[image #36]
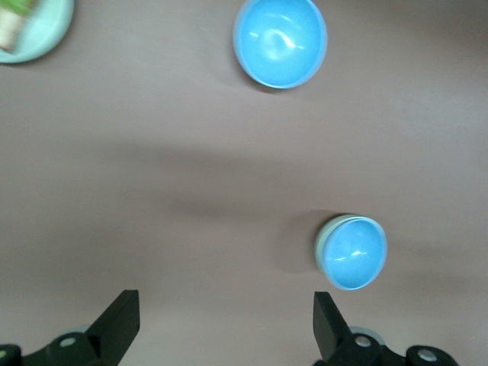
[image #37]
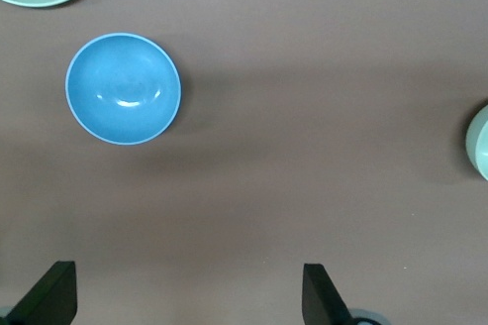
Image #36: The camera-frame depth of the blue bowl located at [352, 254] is 59.6 cm.
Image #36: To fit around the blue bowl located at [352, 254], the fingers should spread 14.6 cm.
